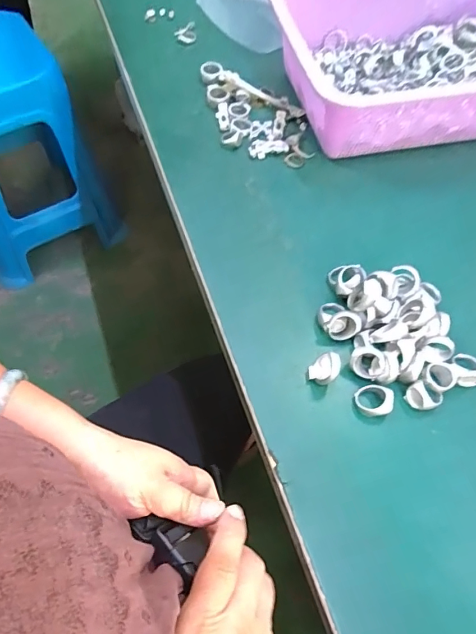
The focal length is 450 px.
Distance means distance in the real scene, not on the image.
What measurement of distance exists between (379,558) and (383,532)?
18 millimetres

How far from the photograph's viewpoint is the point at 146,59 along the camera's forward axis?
1.944ft

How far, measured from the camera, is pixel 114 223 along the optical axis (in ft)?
4.412

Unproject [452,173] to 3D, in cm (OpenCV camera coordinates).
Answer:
(21.2, -13.4, 51.6)

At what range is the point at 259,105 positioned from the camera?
552 millimetres

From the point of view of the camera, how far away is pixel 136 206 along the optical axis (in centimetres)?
135.5

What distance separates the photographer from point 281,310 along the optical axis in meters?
0.413

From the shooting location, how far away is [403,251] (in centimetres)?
45.2

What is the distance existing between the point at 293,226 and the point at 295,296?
79mm

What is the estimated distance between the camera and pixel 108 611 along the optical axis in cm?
14.0

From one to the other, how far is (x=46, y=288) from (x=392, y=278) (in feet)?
3.620

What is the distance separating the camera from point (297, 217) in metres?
0.465

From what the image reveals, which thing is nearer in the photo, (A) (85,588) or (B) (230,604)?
(A) (85,588)

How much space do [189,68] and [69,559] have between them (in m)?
0.579

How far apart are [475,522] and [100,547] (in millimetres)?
276

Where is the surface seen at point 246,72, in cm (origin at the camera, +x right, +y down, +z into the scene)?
(0.2, -27.8, 60.0)

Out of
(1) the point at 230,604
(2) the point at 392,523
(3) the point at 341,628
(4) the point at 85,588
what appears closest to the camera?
(4) the point at 85,588

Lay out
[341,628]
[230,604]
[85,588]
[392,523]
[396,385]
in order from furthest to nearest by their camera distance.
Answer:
[396,385] → [392,523] → [341,628] → [230,604] → [85,588]

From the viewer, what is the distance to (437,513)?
1.024 ft

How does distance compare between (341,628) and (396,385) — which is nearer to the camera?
(341,628)

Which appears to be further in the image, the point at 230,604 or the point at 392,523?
the point at 392,523

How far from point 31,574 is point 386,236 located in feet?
1.369

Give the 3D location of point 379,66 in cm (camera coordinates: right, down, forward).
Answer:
(14.8, -26.4, 57.6)
